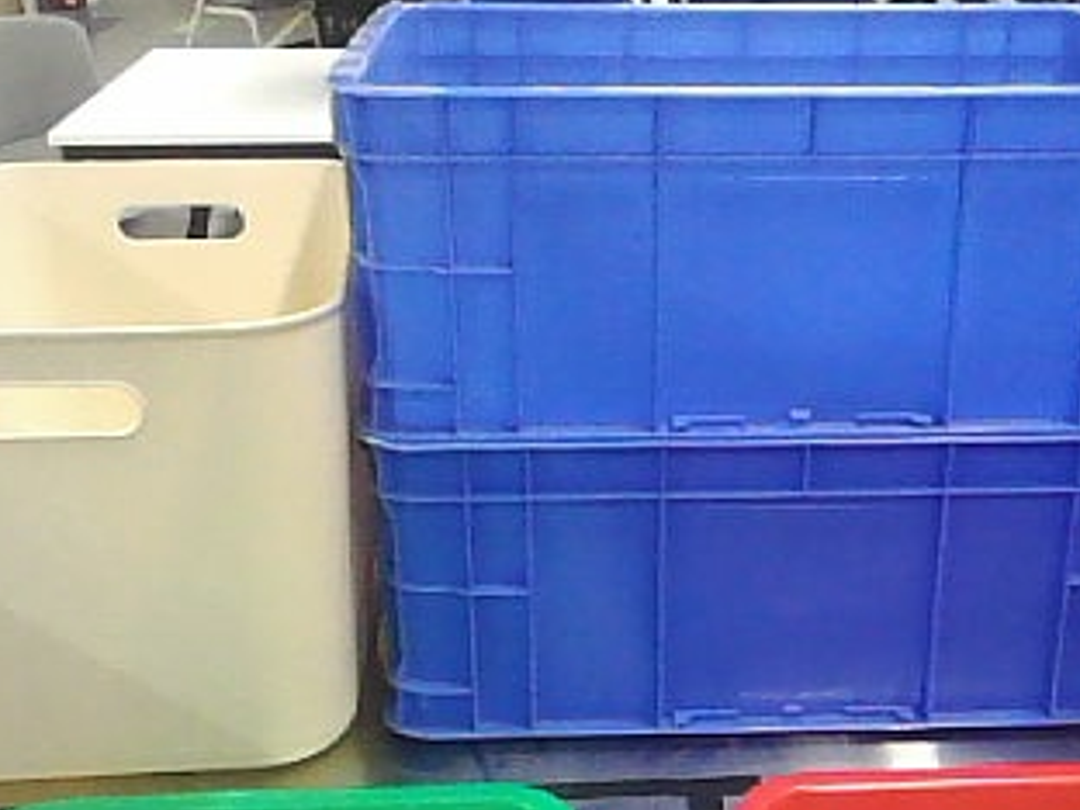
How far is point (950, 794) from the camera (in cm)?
77.6
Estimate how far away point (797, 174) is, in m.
0.759
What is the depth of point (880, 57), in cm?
103.0
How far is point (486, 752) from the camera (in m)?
0.859
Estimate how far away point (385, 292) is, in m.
0.773
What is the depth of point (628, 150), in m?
0.749
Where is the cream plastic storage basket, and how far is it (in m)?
(81, 451), 0.750 m
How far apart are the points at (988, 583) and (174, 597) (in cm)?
39.0
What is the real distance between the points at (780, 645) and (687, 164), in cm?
24.2
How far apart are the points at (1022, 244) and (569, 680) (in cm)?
30.2
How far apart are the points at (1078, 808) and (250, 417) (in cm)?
41.1
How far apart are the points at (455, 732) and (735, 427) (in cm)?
21.0
